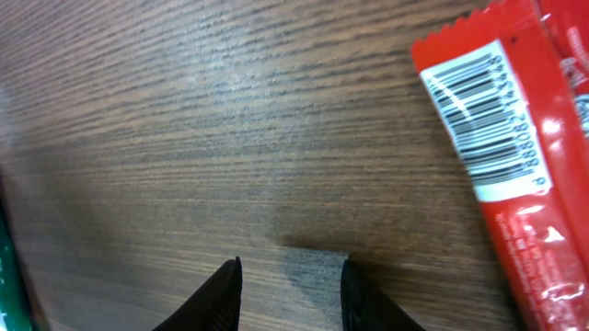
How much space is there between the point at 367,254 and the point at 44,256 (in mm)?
209

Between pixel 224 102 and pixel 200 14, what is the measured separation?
29 mm

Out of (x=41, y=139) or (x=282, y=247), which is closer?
(x=282, y=247)

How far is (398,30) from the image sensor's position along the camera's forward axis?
0.241ft

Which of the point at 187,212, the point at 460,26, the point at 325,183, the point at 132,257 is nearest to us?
the point at 460,26

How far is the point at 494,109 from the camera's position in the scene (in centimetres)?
6.1

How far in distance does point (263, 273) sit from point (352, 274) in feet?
0.14

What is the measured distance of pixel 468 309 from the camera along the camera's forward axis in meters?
0.08

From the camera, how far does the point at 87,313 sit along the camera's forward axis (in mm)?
183

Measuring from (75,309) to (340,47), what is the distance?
8.80 inches

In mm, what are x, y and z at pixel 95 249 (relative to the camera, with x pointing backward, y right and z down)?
(-161, -107, 46)

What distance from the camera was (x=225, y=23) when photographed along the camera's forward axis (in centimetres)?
9.4

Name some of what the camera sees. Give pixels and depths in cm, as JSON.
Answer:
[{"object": "red sachet", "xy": [515, 184], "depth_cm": 6.2}]

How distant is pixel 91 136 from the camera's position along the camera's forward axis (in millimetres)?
138

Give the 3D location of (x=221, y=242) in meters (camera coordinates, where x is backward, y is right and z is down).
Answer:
(-0.118, -0.028, 0.031)

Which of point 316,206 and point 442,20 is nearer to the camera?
point 442,20

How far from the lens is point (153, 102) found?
116 millimetres

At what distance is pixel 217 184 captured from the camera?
0.365ft
